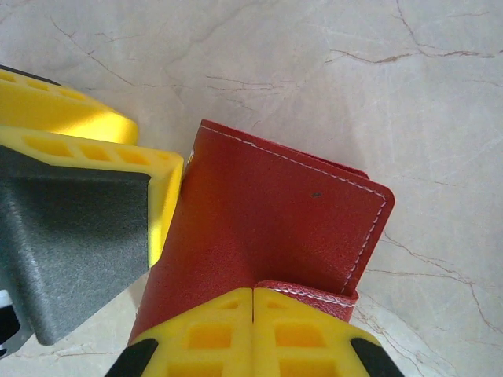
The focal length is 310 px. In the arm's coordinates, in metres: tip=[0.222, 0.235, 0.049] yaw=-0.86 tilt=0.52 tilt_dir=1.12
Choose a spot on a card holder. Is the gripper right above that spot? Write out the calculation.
Card holder: pixel (267, 213)
Where the gripper would land: (261, 291)
Error right in the image: about 0.002 m
Error up in the image: about 0.027 m
Image right, in the arm's axes = (cos(yaw), sin(yaw)) = (cos(-0.86), sin(-0.86)) = (0.652, -0.758)
Image up, in the arm's axes = (-sin(yaw), cos(yaw)) = (0.758, 0.652)
Move = error right * image right + error up * image up = 0.002 * (0.652, -0.758) + 0.027 * (0.758, 0.652) = (0.022, 0.016) m
Goal = tip + move = (0.222, 0.235) + (0.022, 0.016) = (0.244, 0.251) m
Length of the move = sqrt(0.022^2 + 0.016^2) = 0.027 m
Lined up (within 0.02 m)? 0.027 >= 0.02, so no
